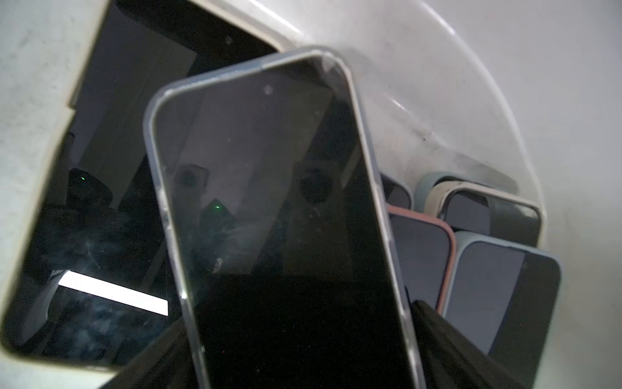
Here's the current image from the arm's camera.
Is the phone at <506, 276> on the gripper's right or left side?

right

Determine the axial distance between the fingertips and the phone at <506, 276>. [inches] Digits only.

1.1

